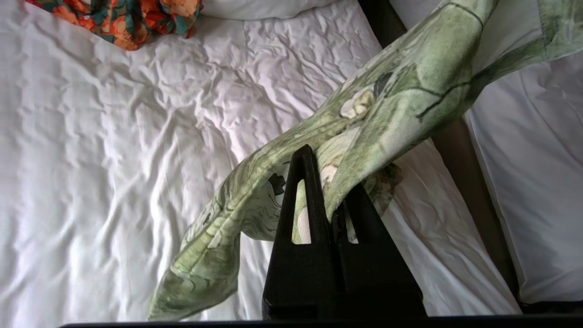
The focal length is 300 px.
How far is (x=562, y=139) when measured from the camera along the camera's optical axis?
3.271 ft

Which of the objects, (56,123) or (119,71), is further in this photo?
(119,71)

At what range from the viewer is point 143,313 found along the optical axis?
45.5 cm

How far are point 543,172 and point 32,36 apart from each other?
1.52 m

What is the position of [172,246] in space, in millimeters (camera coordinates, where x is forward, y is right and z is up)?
(516, -211, -138)

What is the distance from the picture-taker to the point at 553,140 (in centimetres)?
100.3

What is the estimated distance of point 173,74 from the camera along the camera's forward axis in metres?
0.69

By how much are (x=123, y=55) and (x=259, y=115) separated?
0.34 m

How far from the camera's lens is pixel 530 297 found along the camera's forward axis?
110.2 cm

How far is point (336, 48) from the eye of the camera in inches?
35.09

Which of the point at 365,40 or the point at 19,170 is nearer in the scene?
the point at 19,170

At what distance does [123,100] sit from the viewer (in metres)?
0.62

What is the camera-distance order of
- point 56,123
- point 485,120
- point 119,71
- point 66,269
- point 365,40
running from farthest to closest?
point 485,120 → point 365,40 → point 119,71 → point 56,123 → point 66,269

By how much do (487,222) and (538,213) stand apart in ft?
0.83

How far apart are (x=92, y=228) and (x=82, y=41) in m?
0.44

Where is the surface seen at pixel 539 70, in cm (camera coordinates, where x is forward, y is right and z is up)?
(106.6, 91.4, 36.2)

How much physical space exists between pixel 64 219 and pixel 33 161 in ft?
0.42

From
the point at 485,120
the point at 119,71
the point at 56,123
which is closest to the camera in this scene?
the point at 56,123

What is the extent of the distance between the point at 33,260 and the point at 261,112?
1.637ft

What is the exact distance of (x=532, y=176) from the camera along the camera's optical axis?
1.04m

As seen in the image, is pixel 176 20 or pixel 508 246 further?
pixel 508 246

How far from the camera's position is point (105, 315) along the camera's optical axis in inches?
17.46

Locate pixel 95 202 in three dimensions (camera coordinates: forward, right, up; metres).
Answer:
(0.513, -0.346, -0.060)
